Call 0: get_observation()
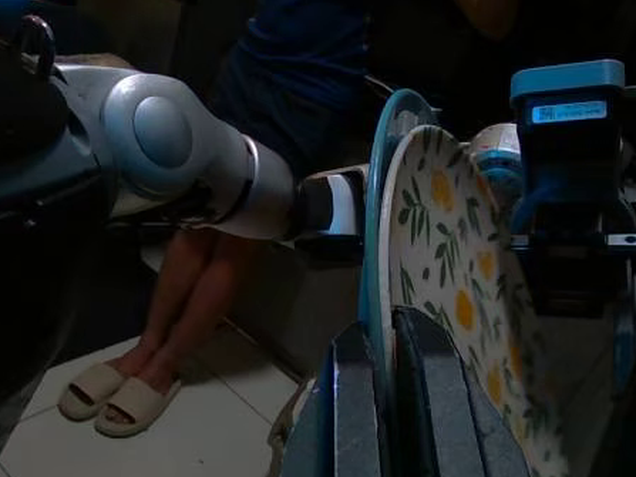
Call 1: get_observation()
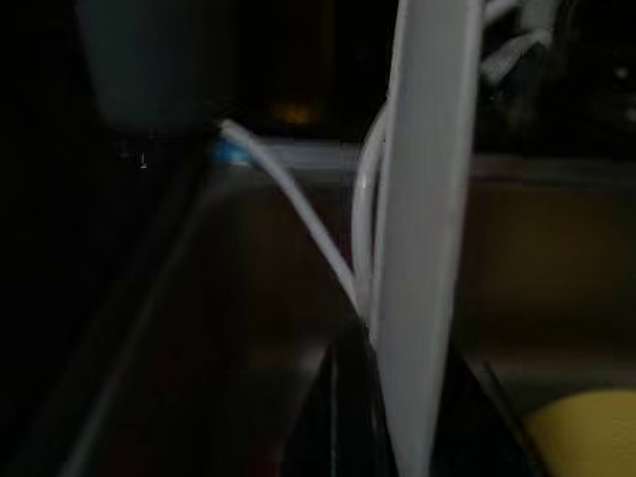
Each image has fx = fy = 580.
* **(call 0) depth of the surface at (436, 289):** 7.1 in
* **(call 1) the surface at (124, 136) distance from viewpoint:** 18.0 in
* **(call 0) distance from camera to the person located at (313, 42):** 42.3 in
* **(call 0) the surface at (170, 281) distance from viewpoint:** 53.9 in
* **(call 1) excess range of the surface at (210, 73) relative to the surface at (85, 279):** 5.5 in
